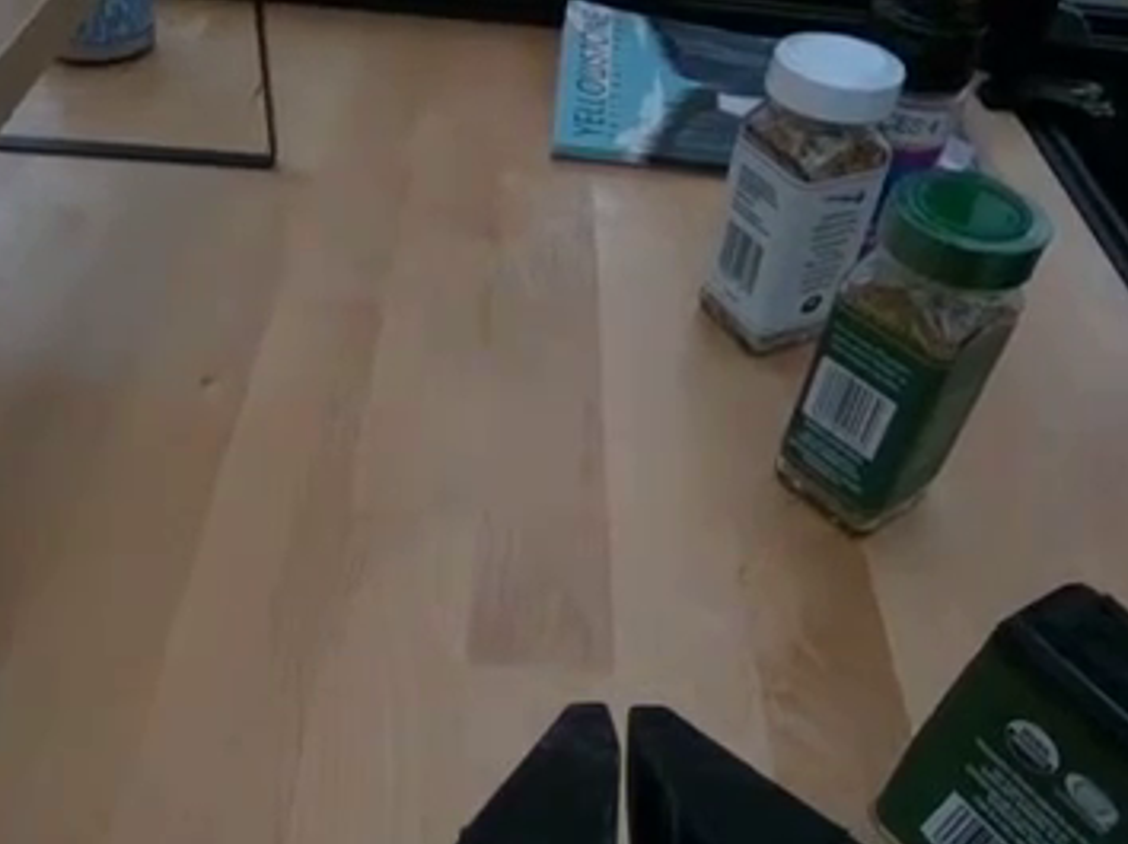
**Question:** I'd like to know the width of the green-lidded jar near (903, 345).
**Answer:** For the green-lidded jar near (903, 345), the width is 5.1 cm.

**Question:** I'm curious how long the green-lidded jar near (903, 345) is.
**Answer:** The actual length of the green-lidded jar near (903, 345) is close to 11.0 cm.

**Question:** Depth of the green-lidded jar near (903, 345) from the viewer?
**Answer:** The depth of the green-lidded jar near (903, 345) is 29.7 cm.

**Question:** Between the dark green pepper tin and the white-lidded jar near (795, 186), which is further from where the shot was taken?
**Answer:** For the white-lidded jar near (795, 186) versus the dark green pepper tin, the deeper object is the white-lidded jar.

